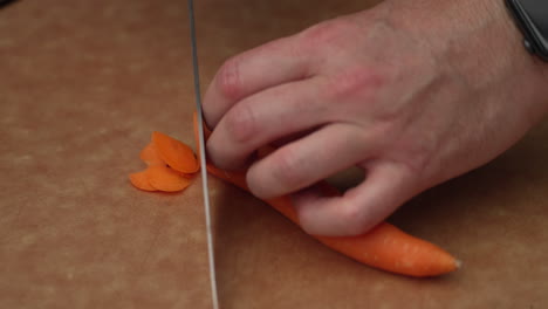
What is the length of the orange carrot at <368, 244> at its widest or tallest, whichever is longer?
135 millimetres

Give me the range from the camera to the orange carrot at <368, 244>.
579 millimetres

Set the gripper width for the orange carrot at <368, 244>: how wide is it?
22 millimetres

